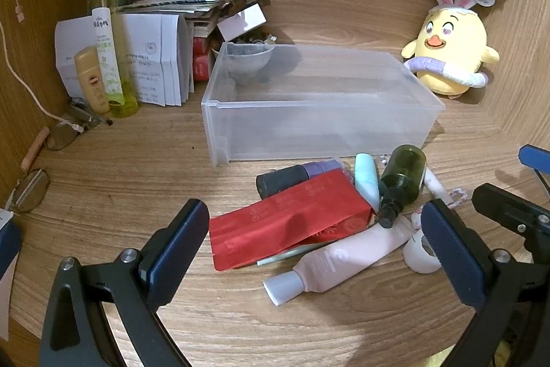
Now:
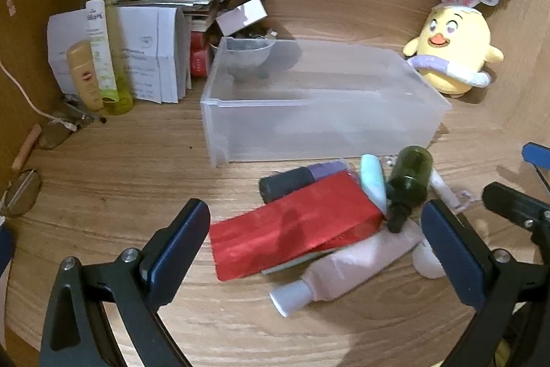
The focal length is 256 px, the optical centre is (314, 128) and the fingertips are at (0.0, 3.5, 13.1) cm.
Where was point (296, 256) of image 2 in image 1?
[289, 248]
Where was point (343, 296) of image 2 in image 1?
[334, 288]
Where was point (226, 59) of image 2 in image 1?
[227, 64]
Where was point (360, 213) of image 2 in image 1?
[352, 208]
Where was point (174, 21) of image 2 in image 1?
[177, 28]
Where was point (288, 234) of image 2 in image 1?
[283, 227]
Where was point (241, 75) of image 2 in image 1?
[242, 79]
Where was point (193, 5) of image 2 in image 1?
[195, 12]
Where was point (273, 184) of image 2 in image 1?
[270, 181]
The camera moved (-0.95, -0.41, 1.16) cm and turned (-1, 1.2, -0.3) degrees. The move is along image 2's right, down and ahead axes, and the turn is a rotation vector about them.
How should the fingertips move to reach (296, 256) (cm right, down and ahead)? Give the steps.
Match in image 1: (289, 248)
Lens distortion: noticeable, but triangulation still works here
Corrected for the turn = (289, 248) rotated by (1, -1.2, 0.3) degrees = (283, 243)
Disparity in x = 283 - 296 = -13 px
Pixels from centre = 283 - 314 = -31 px
Depth = (focal length · move right - pixels from centre · move ahead) / disparity = (256 · (-0.95) - (-31) · 1.16) / (-13) = (-243.2 - (-35.96)) / (-13) = -207.24 / (-13) = 15.9 cm
Right of the camera ≈ -1.3 cm
Down from the camera ≈ 8.7 cm
Offset = (right, down, depth) - fingertips = (-1.3, 8.7, 15.9) - (0.0, 3.5, 13.1) = (-1.3, 5.2, 2.8) cm
If I closed now, would that point be between the fingertips? no
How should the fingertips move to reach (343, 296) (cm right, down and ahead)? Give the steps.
Match in image 1: (334, 288)
Lens distortion: too large to triangulate
Depth ≈ 15.6 cm
Right of the camera ≈ 2.0 cm
Down from the camera ≈ 12.2 cm
Offset = (right, down, depth) - fingertips = (2.0, 12.2, 15.6) - (0.0, 3.5, 13.1) = (2.0, 8.7, 2.5) cm
If I closed now, would that point be between the fingertips? no
